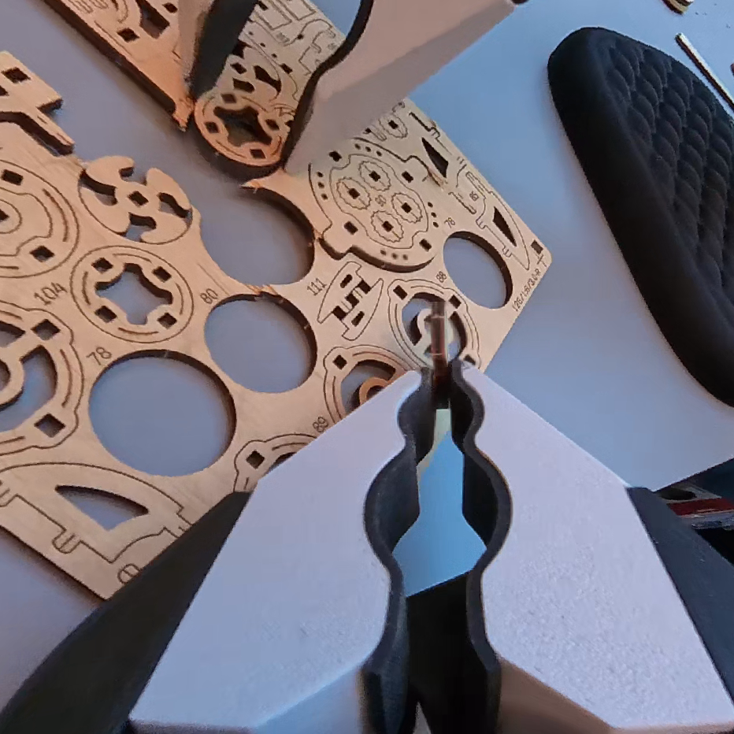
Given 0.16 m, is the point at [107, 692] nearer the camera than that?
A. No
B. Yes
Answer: B
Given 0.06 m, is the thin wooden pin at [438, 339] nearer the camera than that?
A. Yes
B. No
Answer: B
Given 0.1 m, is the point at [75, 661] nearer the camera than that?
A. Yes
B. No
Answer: A
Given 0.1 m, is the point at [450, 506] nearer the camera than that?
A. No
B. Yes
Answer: A
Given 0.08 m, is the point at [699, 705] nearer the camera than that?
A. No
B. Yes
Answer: B
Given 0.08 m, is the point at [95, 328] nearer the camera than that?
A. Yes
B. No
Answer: B
